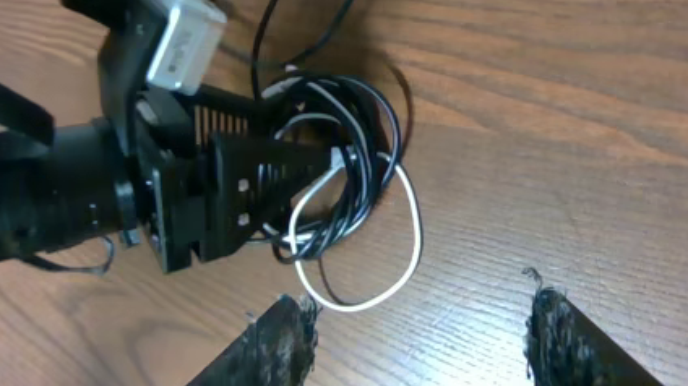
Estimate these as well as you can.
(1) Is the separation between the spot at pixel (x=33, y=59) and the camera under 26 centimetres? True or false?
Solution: false
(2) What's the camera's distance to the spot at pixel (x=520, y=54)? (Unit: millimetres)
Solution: 280 millimetres
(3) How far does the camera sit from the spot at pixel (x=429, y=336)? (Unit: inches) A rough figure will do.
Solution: 12 inches
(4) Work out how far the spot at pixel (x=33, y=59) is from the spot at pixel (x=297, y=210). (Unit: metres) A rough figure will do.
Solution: 0.40 metres
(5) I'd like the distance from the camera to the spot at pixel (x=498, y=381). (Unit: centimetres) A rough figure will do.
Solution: 28 centimetres
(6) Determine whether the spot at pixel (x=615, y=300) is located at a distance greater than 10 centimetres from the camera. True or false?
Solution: true
